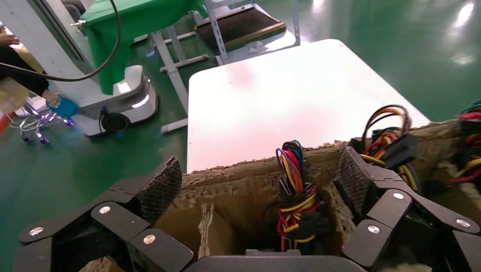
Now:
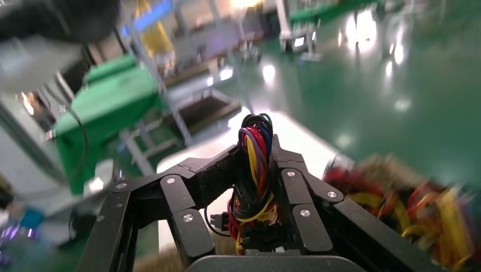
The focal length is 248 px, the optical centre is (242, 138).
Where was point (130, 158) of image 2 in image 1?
[160, 64]
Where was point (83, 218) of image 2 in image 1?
[112, 117]
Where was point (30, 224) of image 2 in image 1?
[65, 112]
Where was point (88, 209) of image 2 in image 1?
[117, 110]
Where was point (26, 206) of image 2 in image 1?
[61, 94]
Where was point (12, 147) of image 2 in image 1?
[43, 30]
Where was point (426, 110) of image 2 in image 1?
out of view
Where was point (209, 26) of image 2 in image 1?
out of view
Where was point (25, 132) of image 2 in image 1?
[56, 16]
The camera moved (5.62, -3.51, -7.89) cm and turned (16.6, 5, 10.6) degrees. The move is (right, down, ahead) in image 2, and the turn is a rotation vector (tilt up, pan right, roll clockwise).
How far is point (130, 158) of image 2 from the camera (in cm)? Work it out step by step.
Match in image 1: (160, 64)
Lens distortion: small
Corrected for the turn = (160, 64) rotated by (-16.6, -5, -10.6) degrees = (133, 154)
Parallax in y = 154 - 158 = -4 px, too small to triangulate
Estimated depth: about 272.3 cm
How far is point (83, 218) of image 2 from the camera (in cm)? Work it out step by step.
Match in image 1: (112, 117)
Lens distortion: small
Corrected for the turn = (112, 117) rotated by (-16.6, -5, -10.6) degrees = (83, 219)
Parallax in y = 219 - 218 = 1 px, too small to triangulate
Estimated depth: about 177.3 cm
